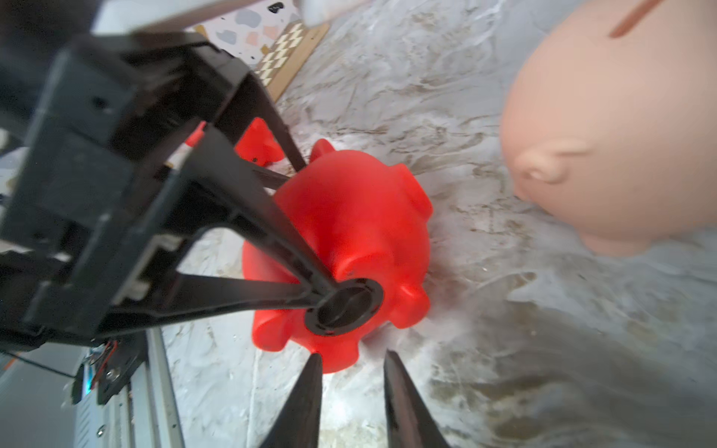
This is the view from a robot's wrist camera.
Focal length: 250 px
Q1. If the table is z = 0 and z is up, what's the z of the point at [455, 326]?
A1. 0mm

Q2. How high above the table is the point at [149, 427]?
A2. 0mm

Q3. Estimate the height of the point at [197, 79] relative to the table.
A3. 156mm

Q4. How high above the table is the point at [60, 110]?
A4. 176mm

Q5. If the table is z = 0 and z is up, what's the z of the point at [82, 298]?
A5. 152mm

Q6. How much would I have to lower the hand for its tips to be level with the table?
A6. 80mm

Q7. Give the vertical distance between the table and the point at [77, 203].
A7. 163mm

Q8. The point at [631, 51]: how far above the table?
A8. 96mm

